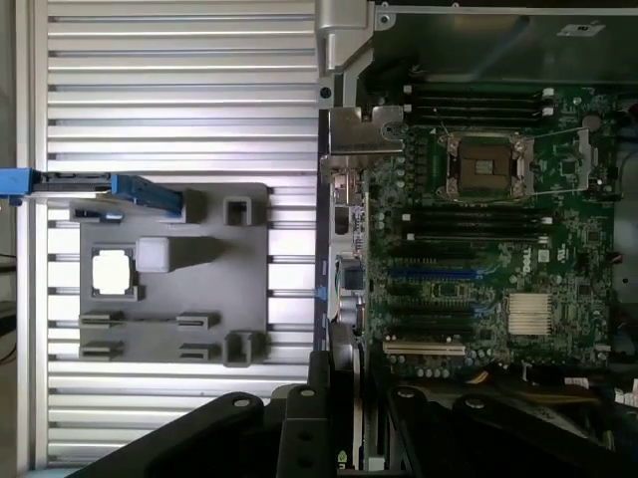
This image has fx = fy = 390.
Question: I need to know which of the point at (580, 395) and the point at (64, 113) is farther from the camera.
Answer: The point at (64, 113)

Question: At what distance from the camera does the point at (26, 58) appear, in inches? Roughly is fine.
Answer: 18 inches

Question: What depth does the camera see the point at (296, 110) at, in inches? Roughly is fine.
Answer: 18 inches

